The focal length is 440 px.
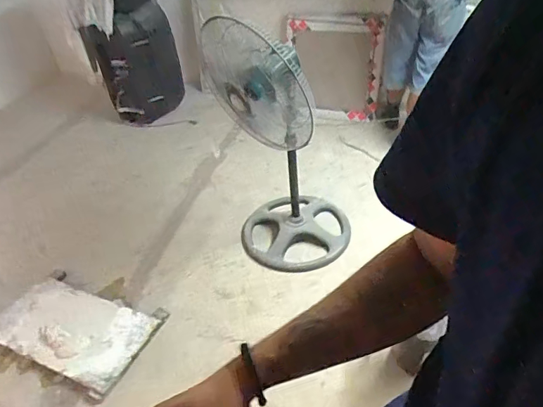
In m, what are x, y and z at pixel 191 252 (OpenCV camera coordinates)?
(-0.363, 0.222, 2.008)

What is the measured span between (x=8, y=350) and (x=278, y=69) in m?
1.34

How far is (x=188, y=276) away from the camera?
1.81 m

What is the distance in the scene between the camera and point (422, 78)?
1912 mm

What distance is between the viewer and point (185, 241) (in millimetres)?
2064

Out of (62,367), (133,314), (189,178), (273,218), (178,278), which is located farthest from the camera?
(189,178)

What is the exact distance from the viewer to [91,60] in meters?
2.36

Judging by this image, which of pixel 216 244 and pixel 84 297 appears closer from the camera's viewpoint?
pixel 84 297

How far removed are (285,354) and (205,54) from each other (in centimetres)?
132.8

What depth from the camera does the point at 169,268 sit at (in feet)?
6.15

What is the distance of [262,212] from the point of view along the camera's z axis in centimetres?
205.7

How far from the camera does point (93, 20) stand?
2.09m

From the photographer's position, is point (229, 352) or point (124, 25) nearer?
point (229, 352)

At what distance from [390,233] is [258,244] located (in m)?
0.59

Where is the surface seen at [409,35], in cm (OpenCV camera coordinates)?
(65.1, -79.1, 203.4)

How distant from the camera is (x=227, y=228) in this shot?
211.9 centimetres

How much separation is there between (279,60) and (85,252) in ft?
4.31

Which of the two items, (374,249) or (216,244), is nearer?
(374,249)

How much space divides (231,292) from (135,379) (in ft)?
1.48

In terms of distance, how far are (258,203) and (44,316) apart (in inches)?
39.17

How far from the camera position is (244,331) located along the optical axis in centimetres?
159.2

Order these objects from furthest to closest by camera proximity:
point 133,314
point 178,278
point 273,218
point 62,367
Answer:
point 273,218 → point 178,278 → point 133,314 → point 62,367

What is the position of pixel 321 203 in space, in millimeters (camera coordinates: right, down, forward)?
(237, 0, 2068)
